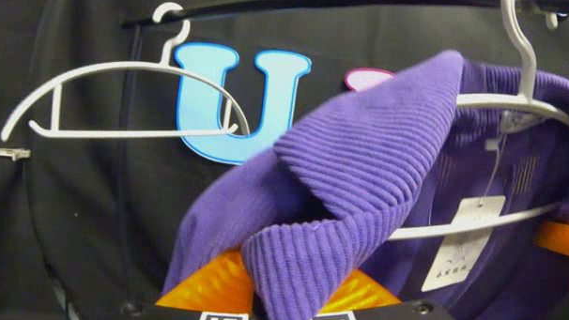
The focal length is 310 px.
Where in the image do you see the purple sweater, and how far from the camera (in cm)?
[391,164], 9.5 cm

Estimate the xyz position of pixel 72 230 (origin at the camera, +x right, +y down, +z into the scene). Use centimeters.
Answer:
(-65.9, 30.1, 76.9)

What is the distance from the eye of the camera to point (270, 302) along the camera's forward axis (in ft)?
0.271

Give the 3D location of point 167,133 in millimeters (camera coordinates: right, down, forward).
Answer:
(-147, -33, 357)

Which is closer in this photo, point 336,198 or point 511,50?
point 336,198

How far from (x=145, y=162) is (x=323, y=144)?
0.705m

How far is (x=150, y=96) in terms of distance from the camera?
0.695 metres

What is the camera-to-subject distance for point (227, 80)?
655 mm

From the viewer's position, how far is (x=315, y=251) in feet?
0.290

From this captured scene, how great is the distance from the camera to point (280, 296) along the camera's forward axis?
83 mm

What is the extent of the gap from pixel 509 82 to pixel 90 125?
89.0cm

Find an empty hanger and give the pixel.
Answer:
[117,99]

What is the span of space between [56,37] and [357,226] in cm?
97.7

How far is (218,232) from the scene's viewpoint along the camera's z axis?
119mm

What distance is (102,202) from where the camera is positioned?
75.9cm

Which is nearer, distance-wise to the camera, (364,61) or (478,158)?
(478,158)

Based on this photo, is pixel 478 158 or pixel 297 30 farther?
pixel 297 30

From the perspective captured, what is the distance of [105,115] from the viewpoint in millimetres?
705

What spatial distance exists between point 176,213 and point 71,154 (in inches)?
14.93
